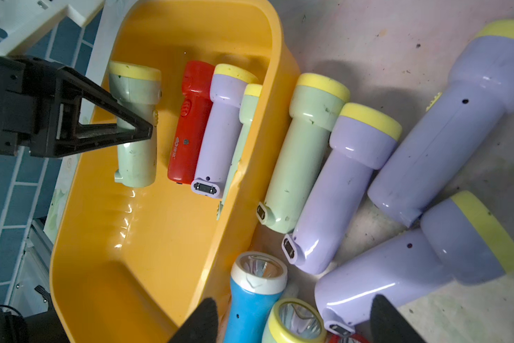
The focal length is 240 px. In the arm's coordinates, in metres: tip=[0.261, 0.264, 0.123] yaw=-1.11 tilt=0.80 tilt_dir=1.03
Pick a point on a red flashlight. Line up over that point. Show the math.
Red flashlight: at (198, 72)
Going straight down, the gripper lands at: (345, 269)
Error right in the picture ≈ -0.136 m
Error up in the picture ≈ 0.168 m
Picture right, in the arm's axes = (cos(yaw), sin(yaw)) = (cos(-1.11), sin(-1.11)) = (0.445, -0.896)
Picture up, in the arm's axes = (-sin(yaw), cos(yaw)) = (0.896, 0.445)
Move = error right × picture right + error up × picture up = -0.136 × (0.445, -0.896) + 0.168 × (0.896, 0.445) = (0.090, 0.197) m
Goal = tip + move = (0.261, 0.264) + (0.090, 0.197) = (0.351, 0.461) m
Length of the move = √(0.090² + 0.197²) = 0.217 m
Lined up to begin with (within 0.02 m)? 0.217 ≥ 0.02, so no
